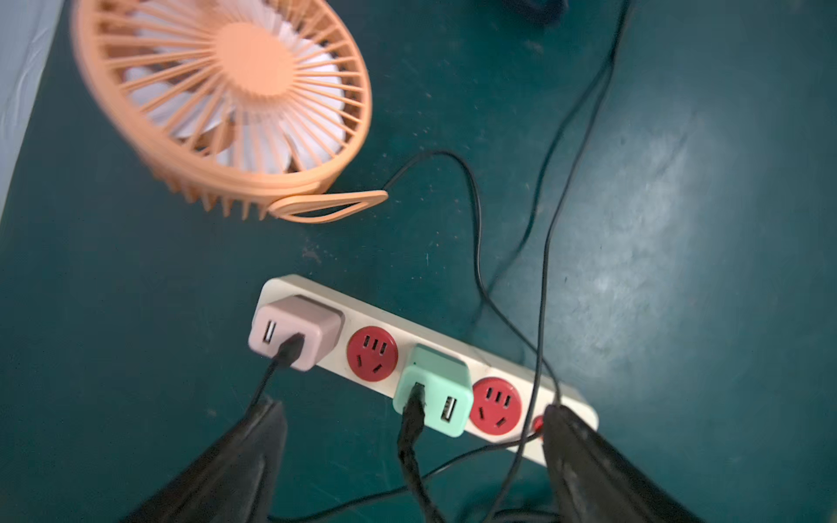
> How far is the pink adapter in front of your fingers, counting only the gripper's forward direction?
A. 12.1 cm B. 3.4 cm C. 6.4 cm D. 1.8 cm
C
> For alignment with the pink adapter, would you move the gripper left or right?
A. left B. right
A
> Do you know how far the fingertips are from the power strip?
A. 109.4 cm B. 24.0 cm C. 51.3 cm D. 11.3 cm
D
> Determine whether the orange fan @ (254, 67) is positioned to the right of the gripper in the frame.
A. Yes B. No
B
> Along the approach axis only, how far from the fingertips to the orange fan?
A. 10.7 cm B. 18.5 cm
A
